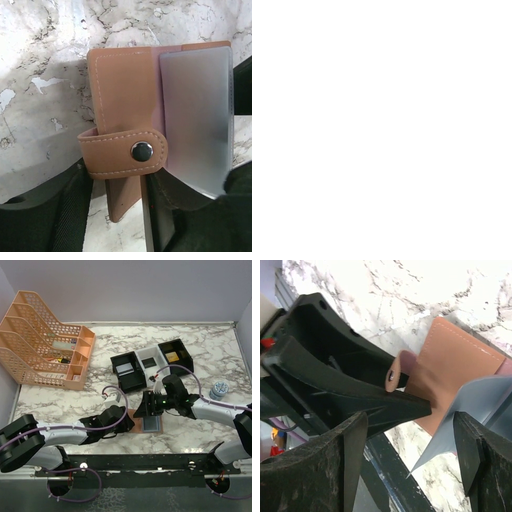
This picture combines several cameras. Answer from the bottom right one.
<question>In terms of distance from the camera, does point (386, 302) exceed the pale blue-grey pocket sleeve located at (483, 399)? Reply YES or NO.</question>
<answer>YES</answer>
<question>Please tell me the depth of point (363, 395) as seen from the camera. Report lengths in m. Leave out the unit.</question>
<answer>0.167</answer>
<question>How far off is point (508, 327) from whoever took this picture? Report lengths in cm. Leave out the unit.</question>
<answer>14.8</answer>
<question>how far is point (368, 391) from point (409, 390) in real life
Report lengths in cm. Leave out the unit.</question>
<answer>5.3</answer>
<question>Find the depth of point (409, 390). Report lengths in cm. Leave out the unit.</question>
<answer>21.0</answer>
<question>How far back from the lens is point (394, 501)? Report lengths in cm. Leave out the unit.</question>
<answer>31.6</answer>
